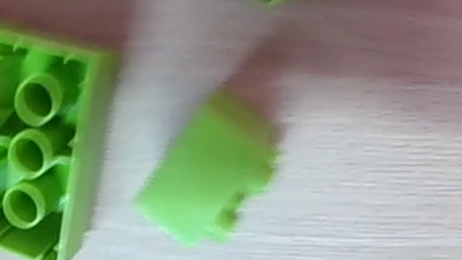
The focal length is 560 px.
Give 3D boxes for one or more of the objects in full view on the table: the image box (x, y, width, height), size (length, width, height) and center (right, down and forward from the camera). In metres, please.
1. green toy brick: [135, 92, 142, 154], [0.033, 0.023, 0.032], [-0.003, 0.009, 0.145] m

